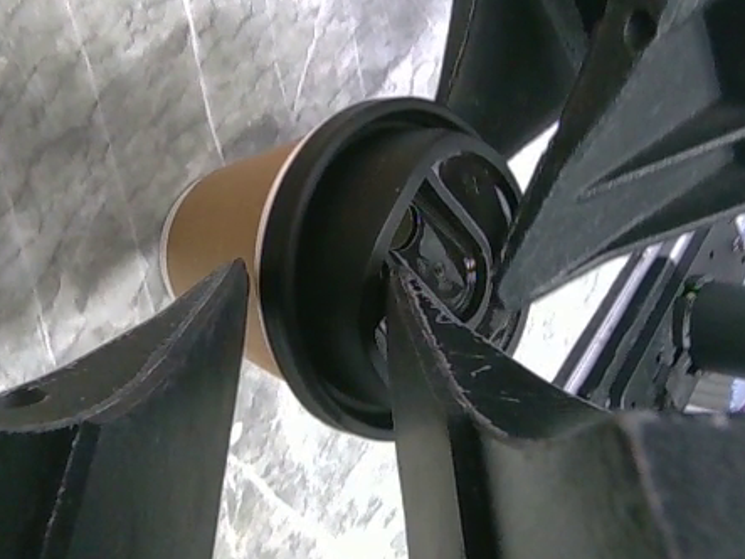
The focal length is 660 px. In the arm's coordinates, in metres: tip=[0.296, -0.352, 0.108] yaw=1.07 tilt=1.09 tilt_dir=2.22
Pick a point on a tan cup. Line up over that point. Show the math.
Tan cup: pixel (216, 221)
Where the gripper would land: (313, 277)
Offset right in the picture ≈ 0.000 m
Offset up in the picture ≈ 0.013 m
Picture right, in the arm's axes = (cos(yaw), sin(yaw)) = (cos(1.07), sin(1.07)) = (0.480, 0.877)
Picture up, in the arm's axes = (-sin(yaw), cos(yaw)) = (-0.877, 0.480)
Move = offset right × picture right + offset up × picture up = 0.000 × (0.480, 0.877) + 0.013 × (-0.877, 0.480) = (-0.011, 0.006) m
Target = tip + move = (0.296, -0.352) + (-0.011, 0.006) = (0.285, -0.346) m
Length of the move = √((-0.011)² + 0.006²) = 0.013 m
Lined up to begin with (within 0.02 m)? 0.013 < 0.02, so yes
